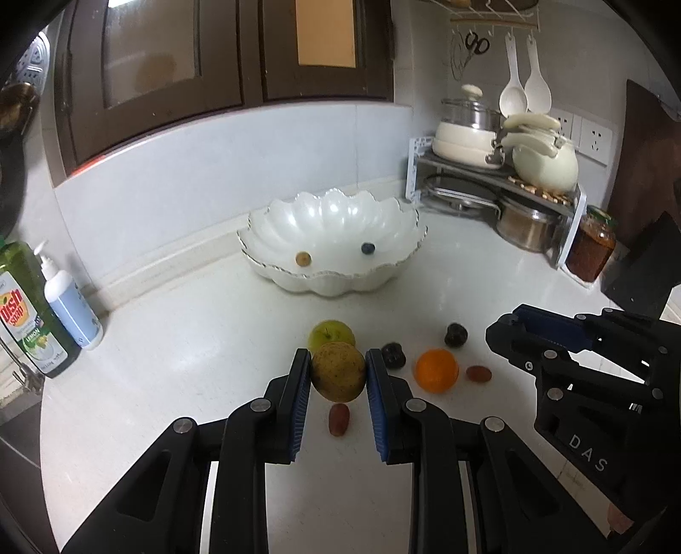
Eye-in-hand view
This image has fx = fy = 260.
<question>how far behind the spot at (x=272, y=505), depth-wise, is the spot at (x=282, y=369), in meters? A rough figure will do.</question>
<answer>0.11</answer>
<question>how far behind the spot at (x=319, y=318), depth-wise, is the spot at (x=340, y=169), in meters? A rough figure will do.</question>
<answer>0.19</answer>
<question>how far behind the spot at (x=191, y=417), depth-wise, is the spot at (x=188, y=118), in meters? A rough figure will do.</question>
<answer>0.12</answer>
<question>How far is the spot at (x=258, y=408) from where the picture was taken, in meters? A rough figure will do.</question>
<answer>0.07</answer>
